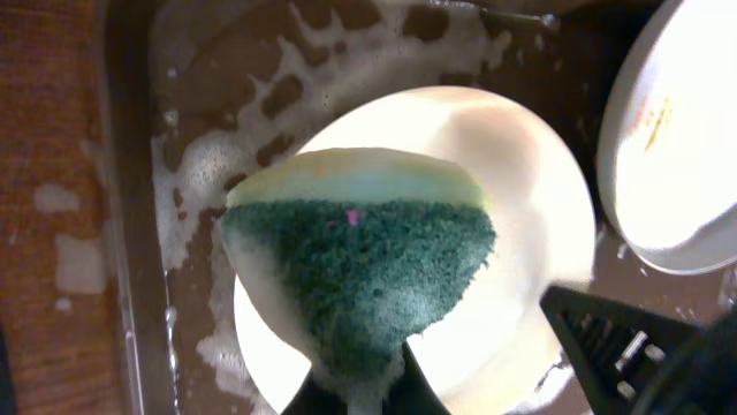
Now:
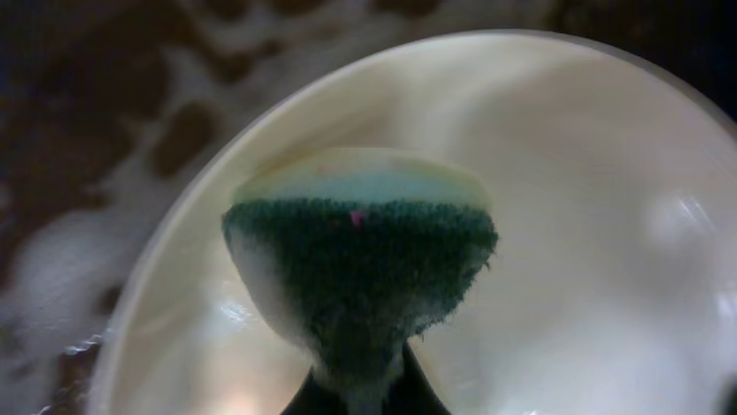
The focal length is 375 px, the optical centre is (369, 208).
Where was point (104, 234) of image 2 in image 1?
[232, 144]
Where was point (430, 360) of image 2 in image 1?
hidden
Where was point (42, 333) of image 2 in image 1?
[194, 194]
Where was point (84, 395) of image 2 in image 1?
[213, 231]
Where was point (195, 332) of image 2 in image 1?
hidden
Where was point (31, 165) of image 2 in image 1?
[196, 98]
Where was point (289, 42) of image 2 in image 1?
[350, 46]
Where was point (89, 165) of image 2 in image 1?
[228, 103]
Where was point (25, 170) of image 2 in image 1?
[193, 101]
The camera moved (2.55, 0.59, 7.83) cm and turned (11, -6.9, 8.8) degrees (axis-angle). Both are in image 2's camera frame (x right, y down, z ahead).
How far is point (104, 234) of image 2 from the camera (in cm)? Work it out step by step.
Match in image 1: (232, 144)
Lens distortion: small
Corrected for the turn = (232, 144) rotated by (-11, 6.9, -8.8) degrees = (280, 235)
Parallax in x = 280 - 104 = 176 px
Pixels from centre = 280 - 369 = -89 px
Depth = (focal length · move right - pixels from centre · move ahead) / parallax = (375 · 2.55 - (-89) · 7.83) / 176 = (956.25 - (-696.87)) / 176 = 1653.12 / 176 = 9.4 cm
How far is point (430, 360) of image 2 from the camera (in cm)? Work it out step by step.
Match in image 1: hidden, so can't triangulate
Estimated depth ≈ 10.8 cm
